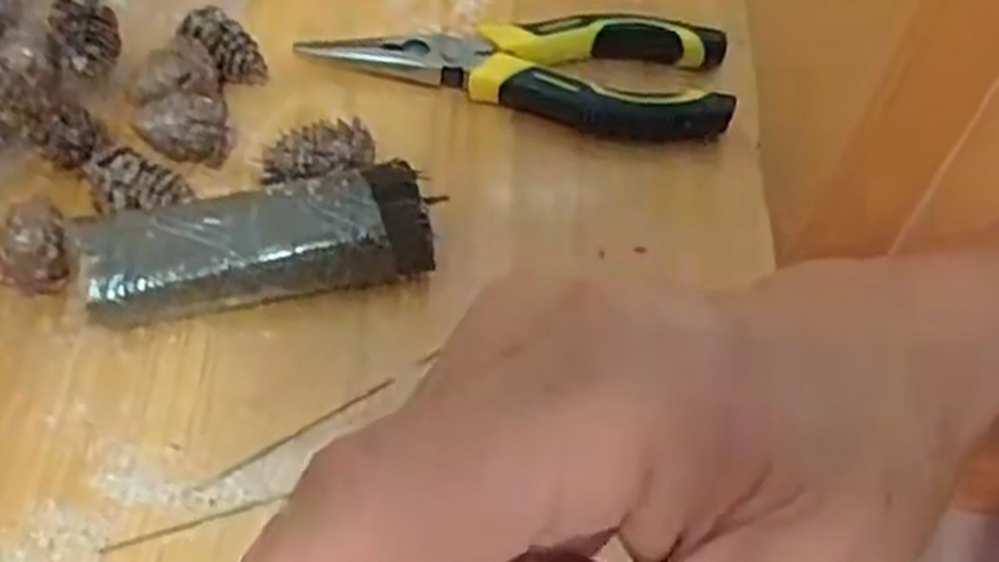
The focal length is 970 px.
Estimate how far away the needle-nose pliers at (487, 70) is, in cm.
36.9
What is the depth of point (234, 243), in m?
0.29
